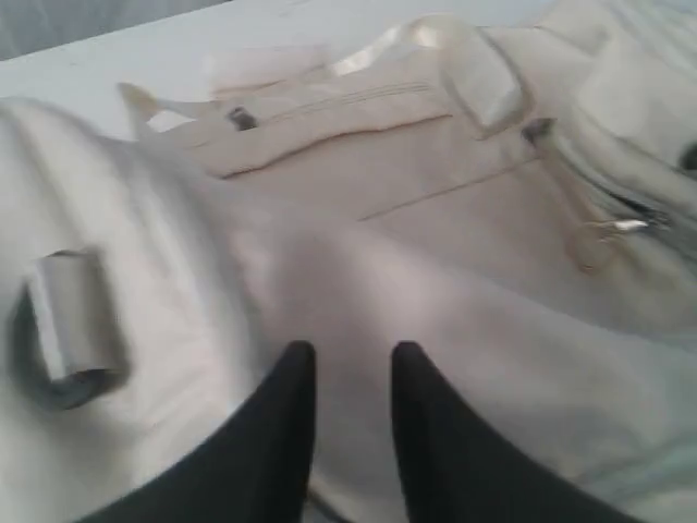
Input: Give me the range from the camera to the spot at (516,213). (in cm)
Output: 34.9 cm
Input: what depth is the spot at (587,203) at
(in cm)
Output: 34.6 cm
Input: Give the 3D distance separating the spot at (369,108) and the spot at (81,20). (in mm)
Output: 358 mm
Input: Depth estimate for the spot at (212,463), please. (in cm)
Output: 7.6 cm
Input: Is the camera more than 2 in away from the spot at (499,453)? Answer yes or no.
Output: yes
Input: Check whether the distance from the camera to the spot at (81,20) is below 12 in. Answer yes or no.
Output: no
